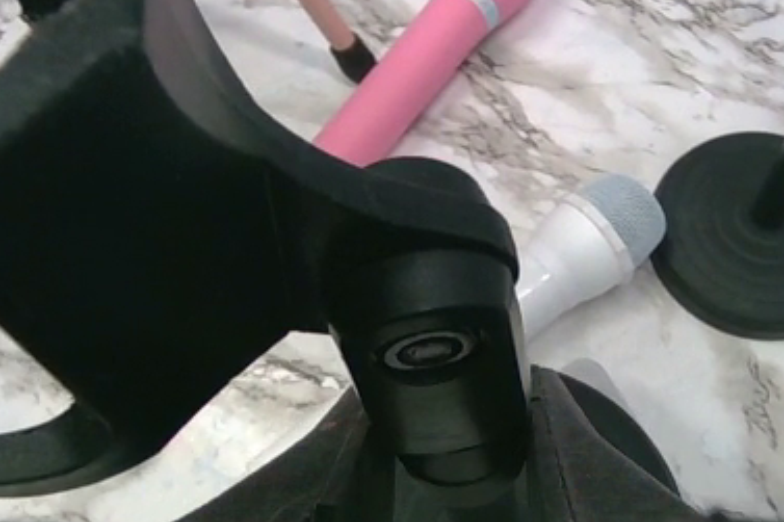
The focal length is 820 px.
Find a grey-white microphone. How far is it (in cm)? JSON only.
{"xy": [608, 225], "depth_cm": 35.7}
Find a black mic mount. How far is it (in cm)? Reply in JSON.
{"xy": [766, 256], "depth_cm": 38.1}
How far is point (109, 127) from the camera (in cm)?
6.0
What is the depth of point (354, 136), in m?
0.403
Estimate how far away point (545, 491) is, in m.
0.092
